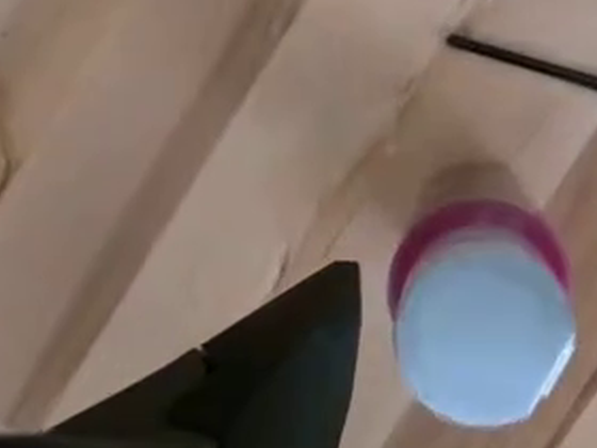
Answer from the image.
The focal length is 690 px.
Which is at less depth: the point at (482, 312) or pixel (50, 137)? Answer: the point at (482, 312)
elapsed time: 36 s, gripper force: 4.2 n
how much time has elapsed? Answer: 36 seconds
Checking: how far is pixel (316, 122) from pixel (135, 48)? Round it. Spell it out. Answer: five centimetres
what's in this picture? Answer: a blurry close-up of a light wooden surface with a pink item with a pale whitish-blue top, a thin dark stick, and a black gripper reaching in from the bottom.
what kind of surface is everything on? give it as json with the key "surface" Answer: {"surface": "light wood"}
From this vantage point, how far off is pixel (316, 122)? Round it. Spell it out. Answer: twenty centimetres
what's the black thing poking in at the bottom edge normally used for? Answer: it's a gripper finger, used for grabbing and holding things.
